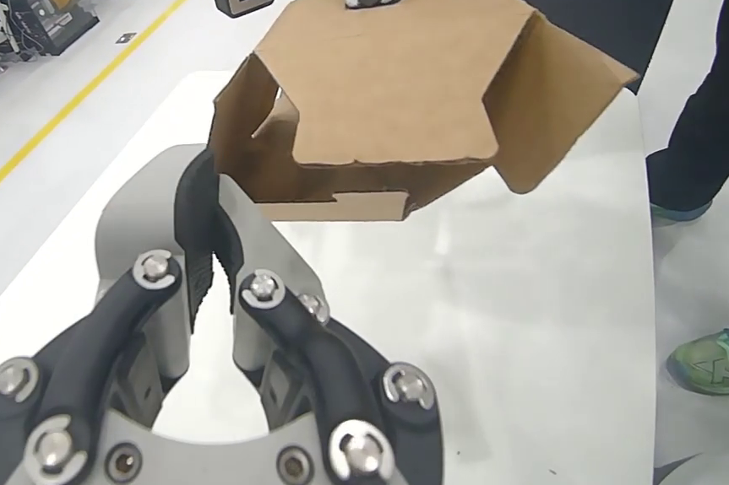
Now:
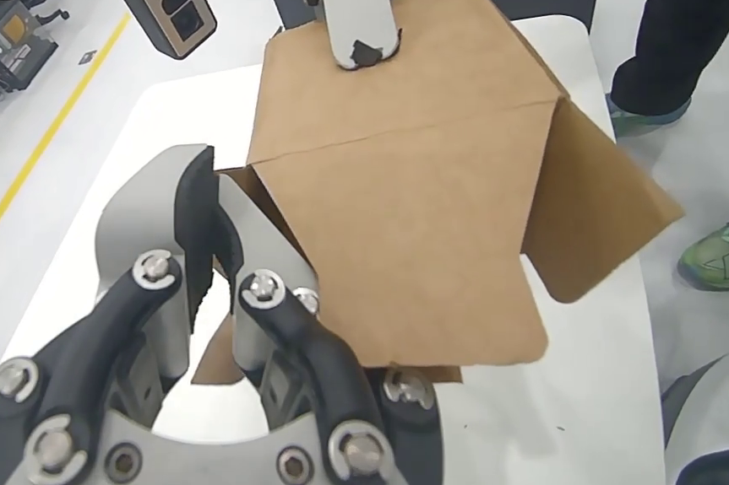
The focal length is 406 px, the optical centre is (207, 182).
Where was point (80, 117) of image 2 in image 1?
[107, 94]
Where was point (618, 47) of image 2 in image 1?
[650, 138]
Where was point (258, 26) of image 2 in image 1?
hidden
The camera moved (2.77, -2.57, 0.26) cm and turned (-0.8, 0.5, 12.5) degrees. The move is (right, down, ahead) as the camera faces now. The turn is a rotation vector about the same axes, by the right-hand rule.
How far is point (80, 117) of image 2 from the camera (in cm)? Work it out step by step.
In image 1: (107, 94)
Lens distortion: small
With the camera's turn undone = (107, 94) rotated by (0.8, -0.5, -12.5) degrees = (86, 112)
Shift in x = 86 - 80 = 6 px, too small to triangulate
Depth: about 218.6 cm
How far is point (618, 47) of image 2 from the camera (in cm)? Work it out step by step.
In image 1: (650, 138)
Lens distortion: too large to triangulate
Depth: about 107.7 cm
